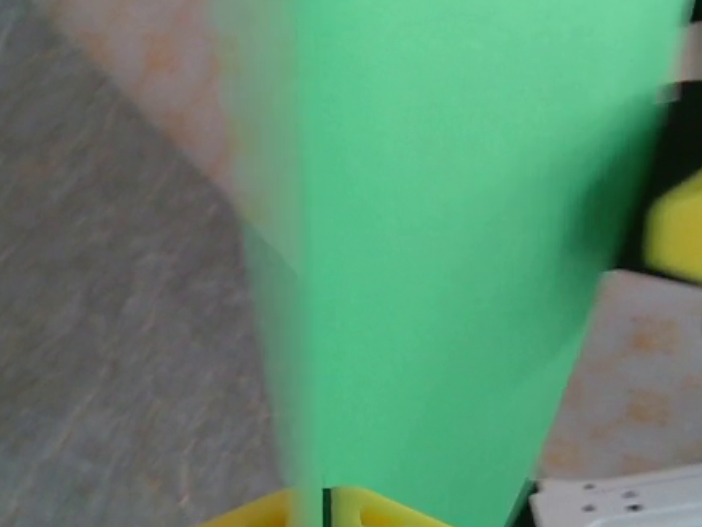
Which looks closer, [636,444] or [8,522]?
[8,522]

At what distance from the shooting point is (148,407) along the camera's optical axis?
1.580 feet

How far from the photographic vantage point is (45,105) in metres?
0.623

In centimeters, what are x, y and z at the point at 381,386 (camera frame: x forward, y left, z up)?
(13.5, -0.6, -2.6)

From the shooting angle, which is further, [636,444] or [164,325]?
[636,444]

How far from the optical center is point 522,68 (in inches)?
5.70

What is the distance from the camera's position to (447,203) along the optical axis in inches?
5.37

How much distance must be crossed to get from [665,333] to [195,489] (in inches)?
20.13

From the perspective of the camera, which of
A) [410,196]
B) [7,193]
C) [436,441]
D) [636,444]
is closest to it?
[410,196]

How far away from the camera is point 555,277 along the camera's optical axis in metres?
0.166

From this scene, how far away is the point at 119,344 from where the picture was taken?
499 mm

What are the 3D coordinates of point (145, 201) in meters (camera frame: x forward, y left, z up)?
(0.633, 0.209, 0.063)

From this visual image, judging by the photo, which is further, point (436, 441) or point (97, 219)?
point (97, 219)

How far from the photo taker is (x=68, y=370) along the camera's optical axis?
45.3 cm

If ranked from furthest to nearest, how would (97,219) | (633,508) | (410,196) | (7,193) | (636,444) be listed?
(636,444)
(97,219)
(7,193)
(633,508)
(410,196)

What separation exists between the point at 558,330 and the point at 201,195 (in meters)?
0.587

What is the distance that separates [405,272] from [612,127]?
0.077 meters

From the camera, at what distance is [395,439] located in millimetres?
141

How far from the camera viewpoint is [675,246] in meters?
0.150

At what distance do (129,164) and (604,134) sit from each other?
0.574m

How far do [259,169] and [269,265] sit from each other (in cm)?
14.7

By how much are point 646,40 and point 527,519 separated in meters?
0.378

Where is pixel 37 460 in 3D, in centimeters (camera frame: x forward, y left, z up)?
(39.6, 20.5, -12.9)
